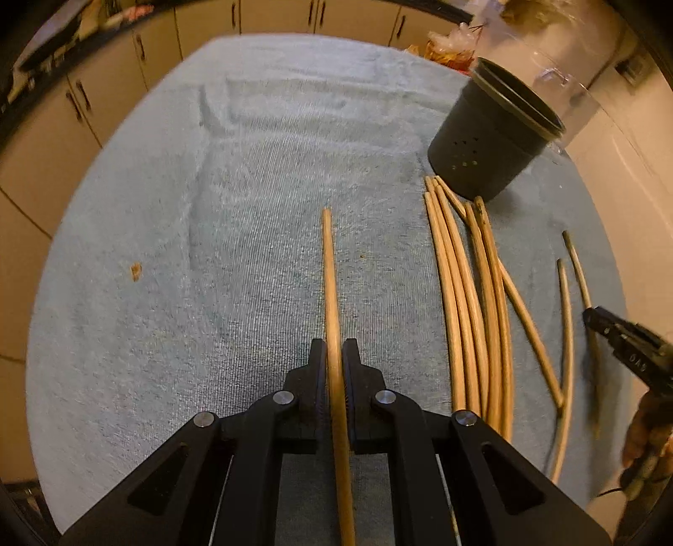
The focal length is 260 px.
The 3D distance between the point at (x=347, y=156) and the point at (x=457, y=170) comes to 9 cm.
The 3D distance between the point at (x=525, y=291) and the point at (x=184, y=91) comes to 38 cm.
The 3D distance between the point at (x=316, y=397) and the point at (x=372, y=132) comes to 21 cm.
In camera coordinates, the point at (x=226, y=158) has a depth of 16 cm.
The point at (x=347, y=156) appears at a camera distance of 18 cm.
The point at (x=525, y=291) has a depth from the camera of 16 cm.
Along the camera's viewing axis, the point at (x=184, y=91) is 19 cm out.
